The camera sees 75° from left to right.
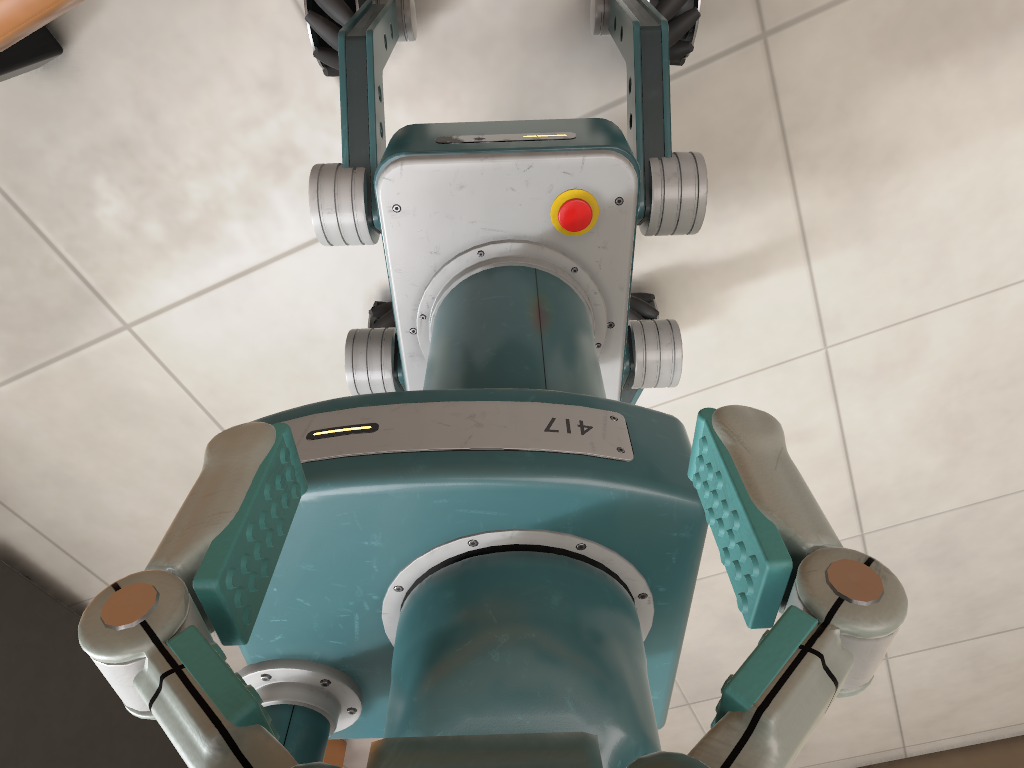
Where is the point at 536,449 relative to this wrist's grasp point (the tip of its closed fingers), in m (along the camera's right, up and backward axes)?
(0.016, -0.024, -0.232)

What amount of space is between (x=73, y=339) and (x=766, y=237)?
129.7cm

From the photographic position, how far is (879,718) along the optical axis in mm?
2157

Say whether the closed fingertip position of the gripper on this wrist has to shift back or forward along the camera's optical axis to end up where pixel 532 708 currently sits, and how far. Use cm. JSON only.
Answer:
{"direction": "forward", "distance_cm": 18.6}

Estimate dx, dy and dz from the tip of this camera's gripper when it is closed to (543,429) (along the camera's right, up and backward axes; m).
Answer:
(0.020, -0.014, -0.245)

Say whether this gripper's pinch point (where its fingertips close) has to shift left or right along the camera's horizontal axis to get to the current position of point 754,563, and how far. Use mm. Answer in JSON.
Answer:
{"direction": "right", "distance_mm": 36}

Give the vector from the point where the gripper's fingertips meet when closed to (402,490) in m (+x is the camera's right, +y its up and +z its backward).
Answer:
(-0.053, -0.044, -0.222)

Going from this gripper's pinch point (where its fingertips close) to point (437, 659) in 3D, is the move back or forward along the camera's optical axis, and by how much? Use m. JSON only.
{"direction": "forward", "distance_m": 0.203}

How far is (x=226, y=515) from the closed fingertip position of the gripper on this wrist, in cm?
4.6

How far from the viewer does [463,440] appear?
0.356 metres

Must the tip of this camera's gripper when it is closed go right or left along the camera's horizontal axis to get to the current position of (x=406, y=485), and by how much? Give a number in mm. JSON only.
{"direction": "left", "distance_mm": 51}

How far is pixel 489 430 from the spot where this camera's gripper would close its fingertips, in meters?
0.243

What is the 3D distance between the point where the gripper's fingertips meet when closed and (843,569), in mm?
59

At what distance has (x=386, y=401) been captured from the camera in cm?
38.9

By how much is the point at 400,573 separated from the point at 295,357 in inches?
39.23

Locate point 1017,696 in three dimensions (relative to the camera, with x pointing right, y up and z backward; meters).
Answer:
(1.593, -0.985, -2.087)

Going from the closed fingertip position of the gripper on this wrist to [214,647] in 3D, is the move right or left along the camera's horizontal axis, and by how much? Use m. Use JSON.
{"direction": "left", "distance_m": 0.034}

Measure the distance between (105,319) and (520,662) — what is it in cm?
122.6

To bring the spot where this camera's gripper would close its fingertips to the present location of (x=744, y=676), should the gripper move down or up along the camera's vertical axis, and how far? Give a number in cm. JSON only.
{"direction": "down", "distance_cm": 2.2}

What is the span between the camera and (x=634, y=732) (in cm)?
30.5
